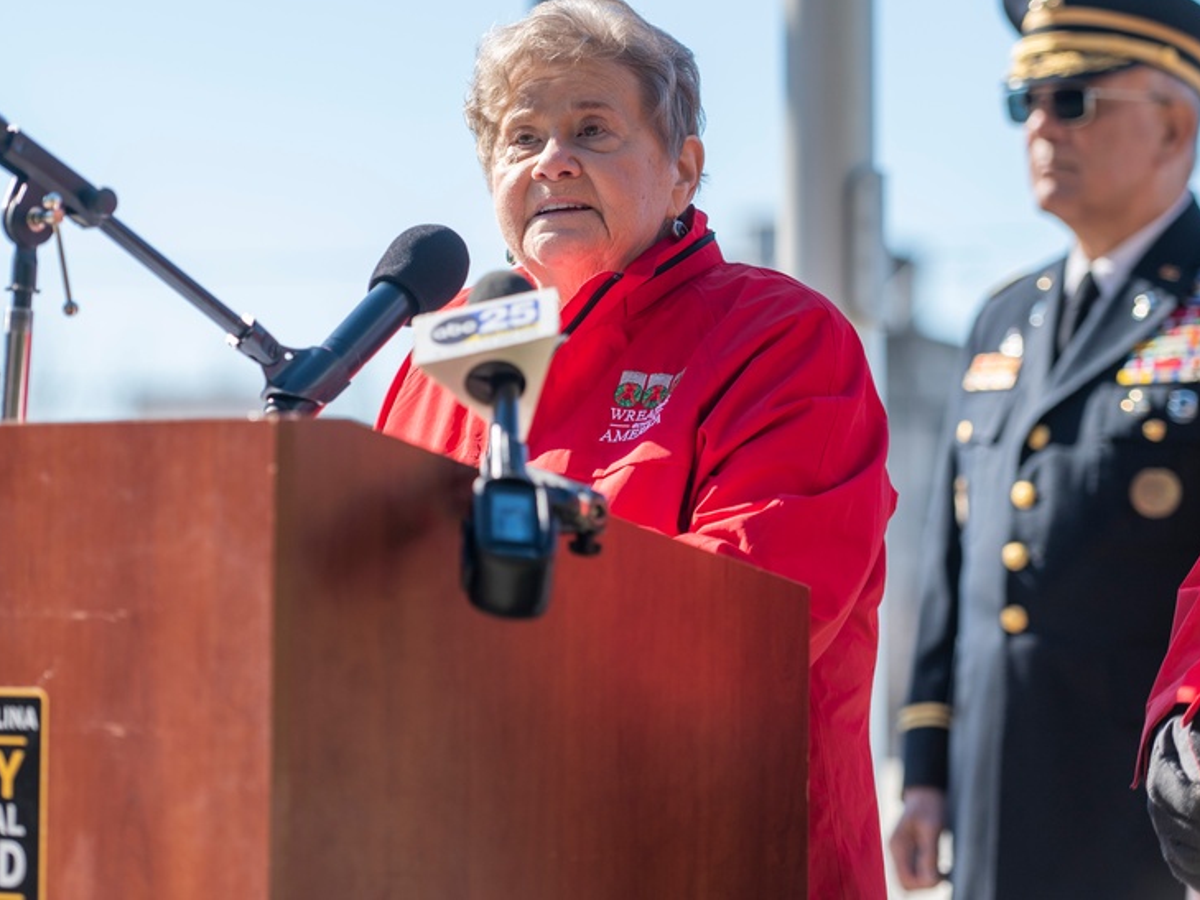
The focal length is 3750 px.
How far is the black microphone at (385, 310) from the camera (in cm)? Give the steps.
Edges: (455, 231), (272, 415)
Physical span across the line of sight ≈ 25.9 cm
Apparent span = √((455 - 272)² + (415 - 231)²) = 260 px
Depth = focal length · physical span / apparent span = 3750 · 25.9 / 260 = 373.6 cm
